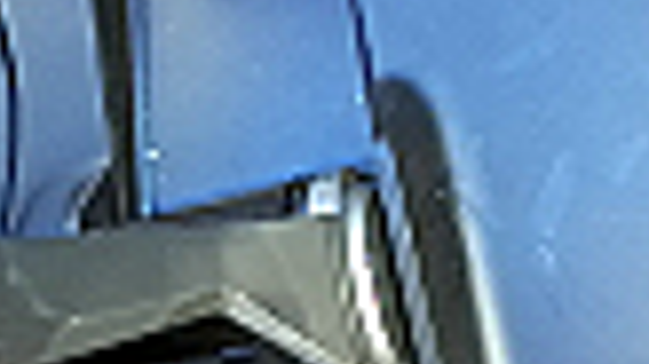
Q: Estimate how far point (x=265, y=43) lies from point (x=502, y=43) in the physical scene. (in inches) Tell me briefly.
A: Straight line: 6.7 inches.
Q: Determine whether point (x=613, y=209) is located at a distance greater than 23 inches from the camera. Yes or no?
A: no
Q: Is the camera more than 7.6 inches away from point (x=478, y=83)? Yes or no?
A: yes
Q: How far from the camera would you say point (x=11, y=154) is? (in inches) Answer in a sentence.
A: That's 20.1 inches.
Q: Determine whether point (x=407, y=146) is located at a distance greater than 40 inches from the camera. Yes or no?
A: no
